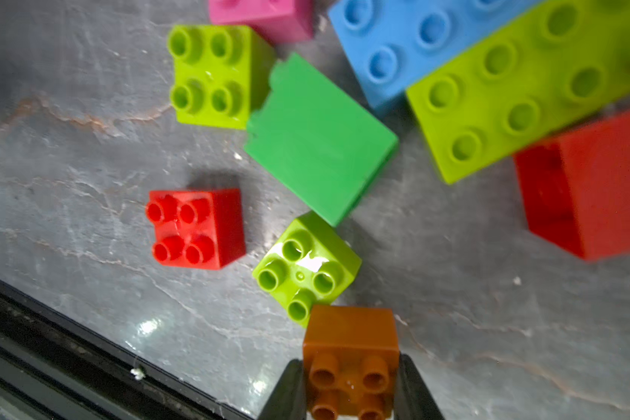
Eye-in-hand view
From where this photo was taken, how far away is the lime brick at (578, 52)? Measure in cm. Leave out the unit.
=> 6.8
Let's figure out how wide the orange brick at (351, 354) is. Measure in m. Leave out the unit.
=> 0.031
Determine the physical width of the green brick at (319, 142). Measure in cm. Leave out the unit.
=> 4.0
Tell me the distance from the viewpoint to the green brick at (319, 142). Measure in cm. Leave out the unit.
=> 7.7
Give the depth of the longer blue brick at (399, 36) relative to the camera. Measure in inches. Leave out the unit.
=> 3.0
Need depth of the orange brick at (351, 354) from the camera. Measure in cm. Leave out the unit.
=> 8.2
